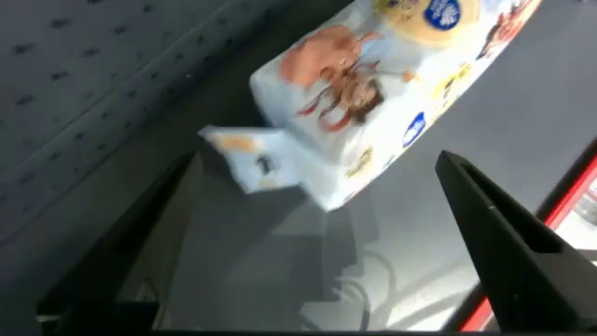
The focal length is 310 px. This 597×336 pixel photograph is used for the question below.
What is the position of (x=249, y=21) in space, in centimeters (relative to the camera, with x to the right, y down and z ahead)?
(-4.4, -13.9, 28.4)

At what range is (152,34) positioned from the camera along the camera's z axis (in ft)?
0.746

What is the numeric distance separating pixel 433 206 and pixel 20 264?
343mm

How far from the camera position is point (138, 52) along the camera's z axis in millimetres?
229

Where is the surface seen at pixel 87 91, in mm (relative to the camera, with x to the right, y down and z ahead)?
(-152, -59, 222)

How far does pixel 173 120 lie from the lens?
0.281m

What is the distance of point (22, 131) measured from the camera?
8.23 inches

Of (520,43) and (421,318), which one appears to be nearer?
(421,318)

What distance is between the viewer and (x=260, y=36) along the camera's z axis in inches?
11.86

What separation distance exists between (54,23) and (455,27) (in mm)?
229

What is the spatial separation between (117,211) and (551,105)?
0.376 metres

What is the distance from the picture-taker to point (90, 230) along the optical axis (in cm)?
26.4

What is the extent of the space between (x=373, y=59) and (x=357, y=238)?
132mm

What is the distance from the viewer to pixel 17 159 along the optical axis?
22.0 cm

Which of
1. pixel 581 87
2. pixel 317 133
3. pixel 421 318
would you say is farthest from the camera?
pixel 581 87

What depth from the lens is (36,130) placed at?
216mm

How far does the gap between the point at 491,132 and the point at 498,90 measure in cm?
4.3

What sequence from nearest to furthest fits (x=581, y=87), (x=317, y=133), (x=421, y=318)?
(x=317, y=133) → (x=421, y=318) → (x=581, y=87)

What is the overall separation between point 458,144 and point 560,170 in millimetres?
73

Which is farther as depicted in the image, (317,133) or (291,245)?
(291,245)

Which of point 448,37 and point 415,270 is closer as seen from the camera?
point 448,37

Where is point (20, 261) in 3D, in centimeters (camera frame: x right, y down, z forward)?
(-23.5, 7.6, 26.2)

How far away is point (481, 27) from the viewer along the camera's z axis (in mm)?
166
